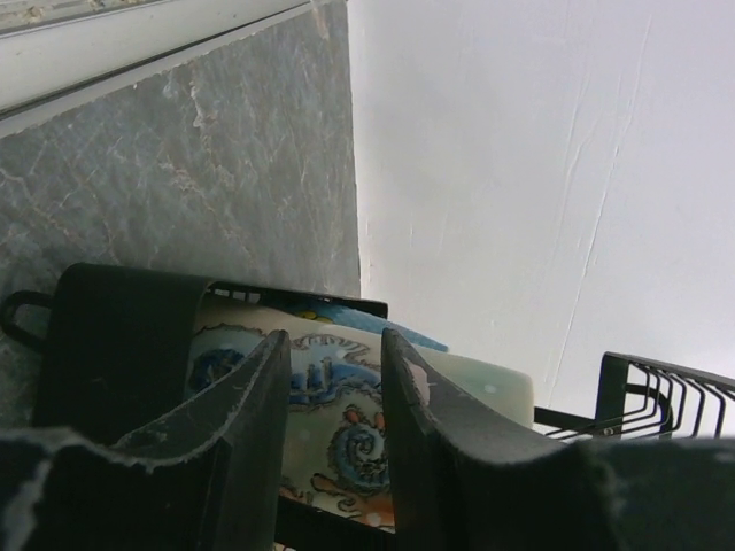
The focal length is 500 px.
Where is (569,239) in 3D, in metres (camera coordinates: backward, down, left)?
(-0.515, -0.037, -0.204)

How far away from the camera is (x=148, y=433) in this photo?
7.4 cm

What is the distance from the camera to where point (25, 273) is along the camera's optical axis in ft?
0.523

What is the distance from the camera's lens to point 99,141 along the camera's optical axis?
182 mm

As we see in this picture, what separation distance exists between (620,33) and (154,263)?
39.8 cm

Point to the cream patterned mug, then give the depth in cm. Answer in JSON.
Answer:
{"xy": [340, 402], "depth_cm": 16.1}

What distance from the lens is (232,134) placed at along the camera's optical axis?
0.272 metres

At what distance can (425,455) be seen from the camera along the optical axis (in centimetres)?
7.2

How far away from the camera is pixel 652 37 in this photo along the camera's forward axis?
401mm

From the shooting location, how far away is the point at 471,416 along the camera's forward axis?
0.084 meters

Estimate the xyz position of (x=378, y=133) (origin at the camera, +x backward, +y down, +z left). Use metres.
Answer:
(-0.500, -0.142, -0.010)

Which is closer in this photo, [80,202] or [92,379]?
[92,379]

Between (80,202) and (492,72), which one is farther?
(492,72)

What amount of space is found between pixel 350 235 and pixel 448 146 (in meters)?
0.131

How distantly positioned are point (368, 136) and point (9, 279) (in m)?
0.394

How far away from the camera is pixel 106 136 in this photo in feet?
0.607

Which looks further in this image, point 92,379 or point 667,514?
point 92,379

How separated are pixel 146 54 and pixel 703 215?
0.481 meters
